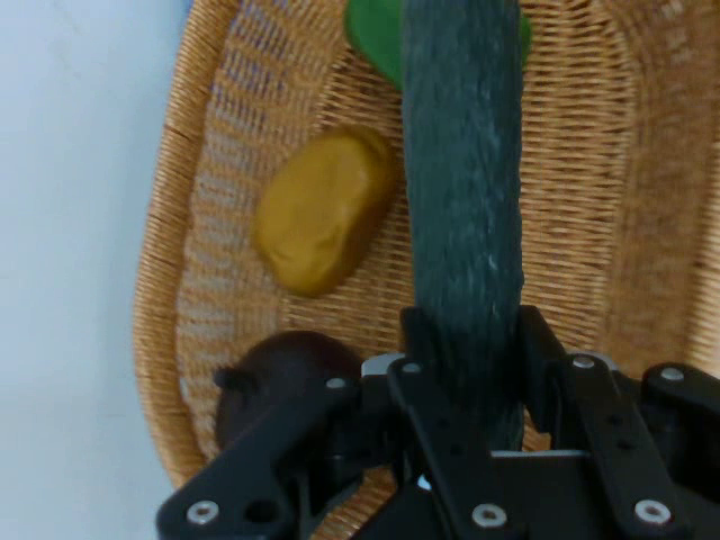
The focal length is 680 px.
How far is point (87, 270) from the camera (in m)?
0.384
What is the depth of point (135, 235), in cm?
39.5
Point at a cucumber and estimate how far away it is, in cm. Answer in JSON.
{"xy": [464, 191], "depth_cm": 17.6}
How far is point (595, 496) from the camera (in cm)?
10.8
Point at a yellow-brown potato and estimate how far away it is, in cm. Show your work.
Location: (324, 213)
Endpoints: (281, 287), (364, 126)
Size in the image = √((364 − 281)² + (287 − 126)²) = 181 px
True size ≈ 8.3 cm
Depth = focal length × true size / size in the image = 680 × 8.3 / 181 = 31.2 cm
